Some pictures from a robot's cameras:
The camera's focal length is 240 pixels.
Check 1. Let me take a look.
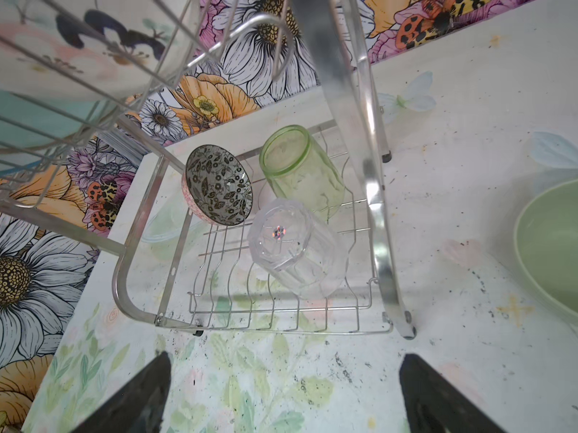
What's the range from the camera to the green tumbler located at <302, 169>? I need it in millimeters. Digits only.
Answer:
252
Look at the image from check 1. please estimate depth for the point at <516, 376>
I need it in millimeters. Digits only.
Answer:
209
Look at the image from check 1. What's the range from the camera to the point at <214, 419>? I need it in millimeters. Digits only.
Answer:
312
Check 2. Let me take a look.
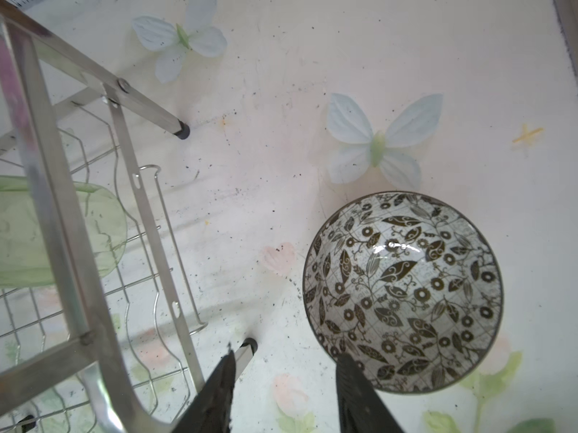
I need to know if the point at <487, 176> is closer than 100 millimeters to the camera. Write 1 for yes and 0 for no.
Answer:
0
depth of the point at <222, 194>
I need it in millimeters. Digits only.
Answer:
261
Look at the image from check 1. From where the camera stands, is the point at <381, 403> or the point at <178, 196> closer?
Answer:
point at <381, 403>
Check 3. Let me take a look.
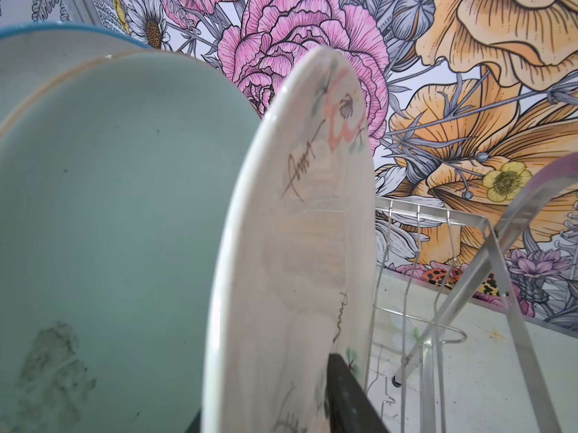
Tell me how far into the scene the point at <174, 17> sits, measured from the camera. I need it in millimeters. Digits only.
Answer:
492
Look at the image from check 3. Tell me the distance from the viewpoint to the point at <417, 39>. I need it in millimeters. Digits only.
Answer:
350
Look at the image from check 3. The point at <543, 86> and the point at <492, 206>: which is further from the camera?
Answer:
point at <492, 206>
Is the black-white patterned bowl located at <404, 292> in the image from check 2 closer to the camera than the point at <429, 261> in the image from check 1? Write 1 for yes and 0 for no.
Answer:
1
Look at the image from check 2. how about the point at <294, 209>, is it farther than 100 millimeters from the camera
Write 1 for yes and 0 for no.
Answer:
1
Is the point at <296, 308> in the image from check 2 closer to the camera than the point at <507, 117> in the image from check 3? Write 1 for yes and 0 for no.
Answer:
1
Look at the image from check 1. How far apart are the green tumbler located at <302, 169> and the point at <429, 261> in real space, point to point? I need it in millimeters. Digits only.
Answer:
178
